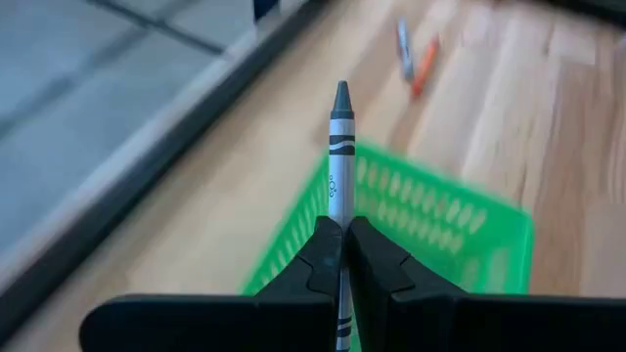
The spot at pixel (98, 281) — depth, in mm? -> 188 millimetres.
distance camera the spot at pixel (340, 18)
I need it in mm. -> 344 millimetres.
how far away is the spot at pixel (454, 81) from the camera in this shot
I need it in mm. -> 298 millimetres.
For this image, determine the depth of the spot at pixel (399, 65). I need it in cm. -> 31 centimetres.
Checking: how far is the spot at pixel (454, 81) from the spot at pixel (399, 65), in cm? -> 5 centimetres.
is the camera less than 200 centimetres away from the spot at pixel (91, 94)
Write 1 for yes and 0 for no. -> 1
